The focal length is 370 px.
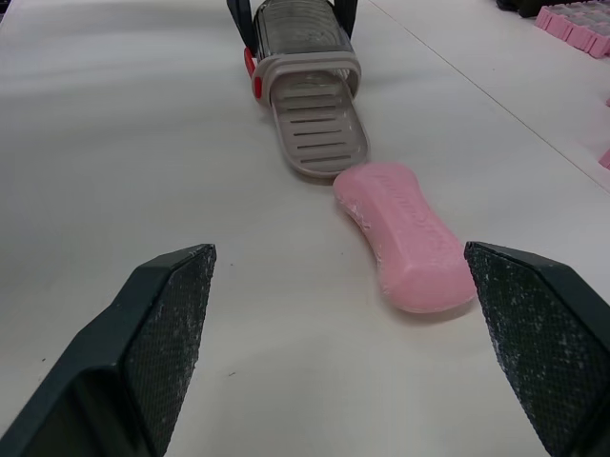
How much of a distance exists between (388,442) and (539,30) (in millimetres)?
519

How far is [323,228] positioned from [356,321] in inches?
2.52

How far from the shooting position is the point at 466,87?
34.4 centimetres

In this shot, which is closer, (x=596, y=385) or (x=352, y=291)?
(x=596, y=385)

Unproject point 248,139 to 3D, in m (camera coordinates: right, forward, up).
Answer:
(-0.042, 0.267, 0.065)

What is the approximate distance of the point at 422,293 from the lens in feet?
0.536

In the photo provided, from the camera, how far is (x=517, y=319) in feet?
0.258

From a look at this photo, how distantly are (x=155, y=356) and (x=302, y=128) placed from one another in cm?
20.7

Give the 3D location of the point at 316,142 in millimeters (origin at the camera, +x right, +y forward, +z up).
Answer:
(7, 245, 57)

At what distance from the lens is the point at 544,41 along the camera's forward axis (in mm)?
430

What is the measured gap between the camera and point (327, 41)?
25.6 centimetres

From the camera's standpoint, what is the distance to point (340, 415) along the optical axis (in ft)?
0.456

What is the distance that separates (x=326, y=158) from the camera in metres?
0.239

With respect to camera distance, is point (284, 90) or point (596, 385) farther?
point (284, 90)

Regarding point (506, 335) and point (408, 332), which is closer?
point (506, 335)

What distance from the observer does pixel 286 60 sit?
0.799ft
